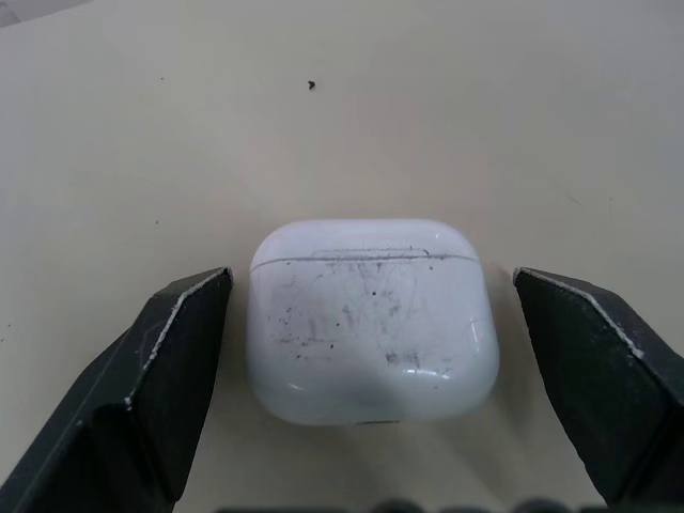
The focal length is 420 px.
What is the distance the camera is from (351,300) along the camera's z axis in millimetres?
83

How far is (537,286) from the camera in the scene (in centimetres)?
8.5

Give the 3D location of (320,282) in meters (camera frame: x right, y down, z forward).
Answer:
(-0.005, 0.005, 0.084)

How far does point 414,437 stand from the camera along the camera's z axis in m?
0.090

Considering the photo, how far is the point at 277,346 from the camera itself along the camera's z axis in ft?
0.261

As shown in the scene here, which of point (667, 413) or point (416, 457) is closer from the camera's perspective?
point (667, 413)

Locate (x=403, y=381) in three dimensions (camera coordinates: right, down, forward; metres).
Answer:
(0.011, 0.023, 0.077)

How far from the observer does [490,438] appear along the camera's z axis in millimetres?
89

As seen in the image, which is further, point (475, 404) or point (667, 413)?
point (475, 404)

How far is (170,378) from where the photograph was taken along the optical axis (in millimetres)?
66

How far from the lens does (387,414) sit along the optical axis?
3.07 inches

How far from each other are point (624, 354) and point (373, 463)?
53 mm

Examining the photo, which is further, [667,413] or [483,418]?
[483,418]

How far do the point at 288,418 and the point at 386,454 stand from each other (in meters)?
0.025

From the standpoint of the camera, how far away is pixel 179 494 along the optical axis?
0.066m

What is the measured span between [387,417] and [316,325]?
0.071 ft

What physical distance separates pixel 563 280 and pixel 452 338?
24 millimetres

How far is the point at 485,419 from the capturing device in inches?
3.59

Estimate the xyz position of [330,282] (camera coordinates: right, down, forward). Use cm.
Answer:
(-0.3, 0.5, 8.4)

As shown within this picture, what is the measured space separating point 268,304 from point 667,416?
67 mm

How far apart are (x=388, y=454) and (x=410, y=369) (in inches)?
0.95
